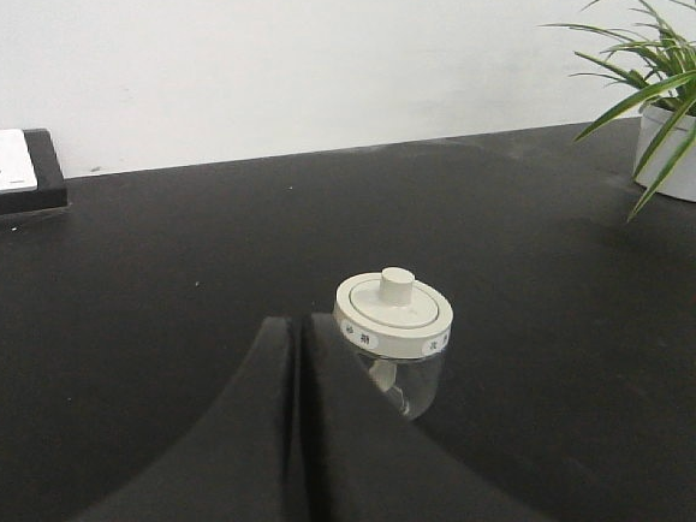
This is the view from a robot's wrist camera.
### What lateral correction lines the TCP up with the round knob at pixel (396, 290) (m)?
right 0.068

### In the approach direction, what's the distance between the fingertips and the round knob at pixel (396, 290) (m)? Number only.
0.237

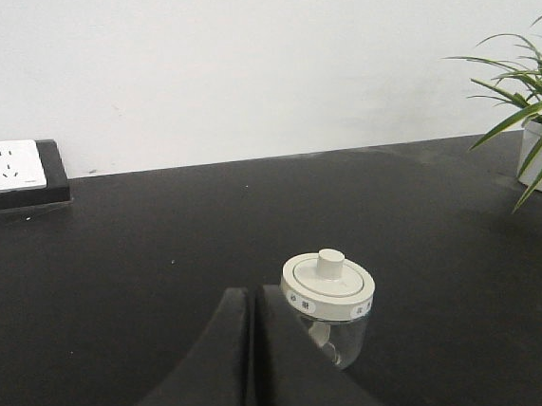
### What lateral correction lines the TCP up with the round knob at pixel (329, 267) (m)?
right 0.068

### In the approach direction, what's the distance between the fingertips and the round knob at pixel (329, 267) (m)? Number only.
0.237

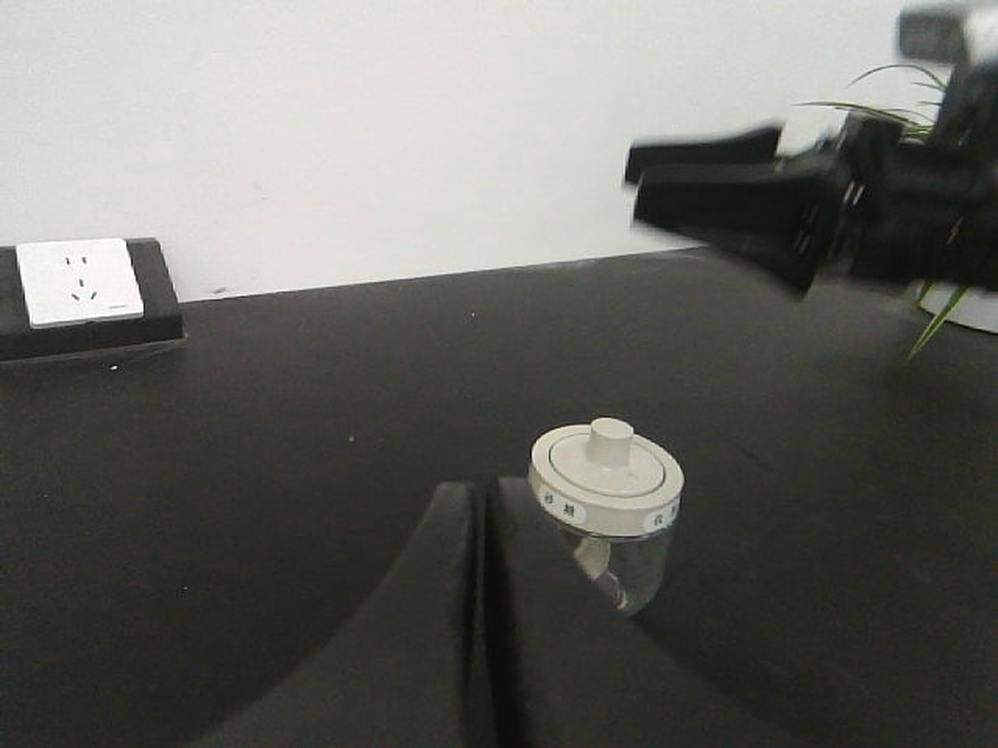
### What lateral correction lines the TCP up with the round knob at pixel (608, 448) (m)?
right 0.068

### In the approach direction, what's the distance between the fingertips and the round knob at pixel (608, 448) (m)? Number only.
0.237

